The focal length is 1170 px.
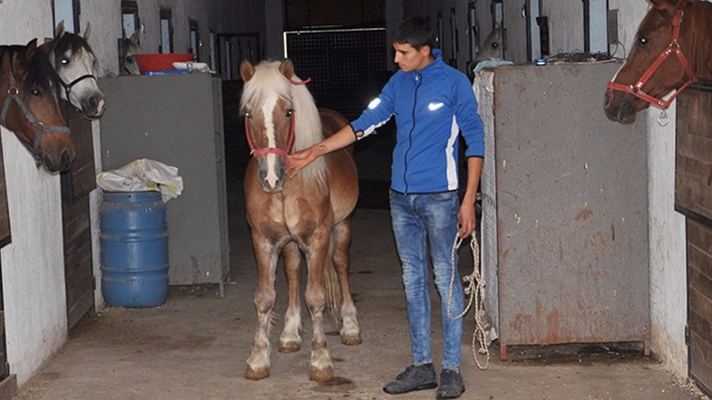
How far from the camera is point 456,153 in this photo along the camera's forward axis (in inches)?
218

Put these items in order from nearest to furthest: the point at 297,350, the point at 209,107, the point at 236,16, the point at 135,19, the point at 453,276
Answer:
the point at 453,276, the point at 297,350, the point at 209,107, the point at 135,19, the point at 236,16

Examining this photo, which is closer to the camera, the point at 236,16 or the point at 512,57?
the point at 512,57

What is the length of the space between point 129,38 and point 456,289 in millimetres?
4124

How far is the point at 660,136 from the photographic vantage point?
233 inches

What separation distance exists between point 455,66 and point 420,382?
444 inches

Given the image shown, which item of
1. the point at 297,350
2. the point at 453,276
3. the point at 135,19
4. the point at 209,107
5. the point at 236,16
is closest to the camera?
the point at 453,276

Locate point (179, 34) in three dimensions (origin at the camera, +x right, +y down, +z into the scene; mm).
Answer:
(-1866, -1758, 12325)

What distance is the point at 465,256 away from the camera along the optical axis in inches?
381

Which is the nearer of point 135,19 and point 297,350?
point 297,350

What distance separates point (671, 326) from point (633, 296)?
0.37 meters

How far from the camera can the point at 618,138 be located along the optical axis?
6128 millimetres

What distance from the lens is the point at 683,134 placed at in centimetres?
542

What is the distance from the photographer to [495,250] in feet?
20.5

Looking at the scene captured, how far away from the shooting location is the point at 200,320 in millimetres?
7497

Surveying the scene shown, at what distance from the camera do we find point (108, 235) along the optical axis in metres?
7.73

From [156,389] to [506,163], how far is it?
213 centimetres

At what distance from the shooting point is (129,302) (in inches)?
308

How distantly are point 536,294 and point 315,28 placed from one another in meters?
23.8

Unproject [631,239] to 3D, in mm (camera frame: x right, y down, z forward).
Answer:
(1452, 210, 6188)

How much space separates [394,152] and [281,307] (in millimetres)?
2391

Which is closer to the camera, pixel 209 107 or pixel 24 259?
pixel 24 259

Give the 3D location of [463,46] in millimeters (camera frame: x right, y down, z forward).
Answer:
(1421, -2021, 15421)
